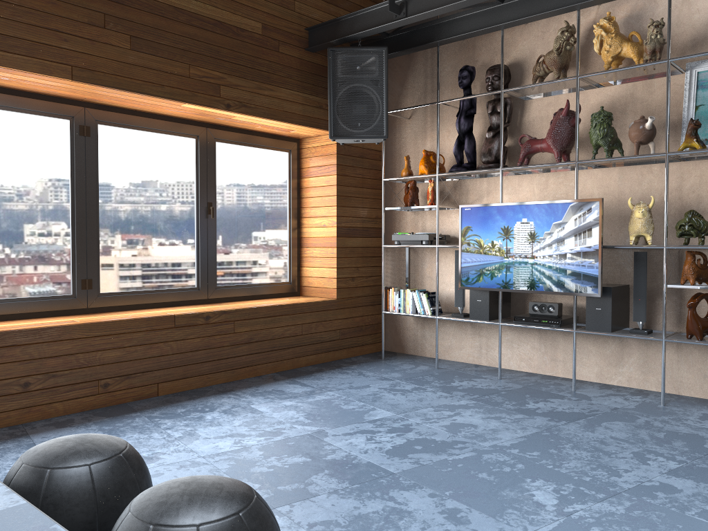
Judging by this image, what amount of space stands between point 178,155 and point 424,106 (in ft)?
6.50

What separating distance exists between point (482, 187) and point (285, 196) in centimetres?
172

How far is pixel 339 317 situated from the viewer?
5.32 metres

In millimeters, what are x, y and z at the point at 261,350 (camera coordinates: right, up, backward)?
(-709, -661, -4674)

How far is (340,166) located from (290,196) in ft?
1.80

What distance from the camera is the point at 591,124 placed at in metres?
4.09

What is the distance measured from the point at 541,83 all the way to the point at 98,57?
2913mm

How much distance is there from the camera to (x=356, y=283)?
17.9 feet

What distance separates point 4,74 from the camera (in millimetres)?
3438

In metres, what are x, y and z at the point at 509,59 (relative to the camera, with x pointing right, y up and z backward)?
(1.23, 1.62, -4.86)

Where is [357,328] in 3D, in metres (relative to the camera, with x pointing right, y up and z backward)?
(0.03, -0.58, -5.49)

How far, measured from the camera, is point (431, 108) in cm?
537

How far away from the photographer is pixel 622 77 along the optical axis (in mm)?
4159

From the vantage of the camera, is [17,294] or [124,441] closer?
[124,441]

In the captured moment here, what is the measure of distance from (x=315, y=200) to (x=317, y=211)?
10 cm

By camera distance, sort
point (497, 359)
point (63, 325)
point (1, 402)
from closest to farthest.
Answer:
1. point (1, 402)
2. point (63, 325)
3. point (497, 359)

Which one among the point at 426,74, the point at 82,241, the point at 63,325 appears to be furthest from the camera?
the point at 426,74

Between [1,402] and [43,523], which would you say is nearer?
[43,523]

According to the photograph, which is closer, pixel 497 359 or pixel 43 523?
pixel 43 523

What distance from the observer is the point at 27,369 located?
343 cm

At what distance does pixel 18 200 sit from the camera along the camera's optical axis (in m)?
3.82

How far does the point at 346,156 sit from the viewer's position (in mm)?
5340

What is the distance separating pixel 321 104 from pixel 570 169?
2048 millimetres
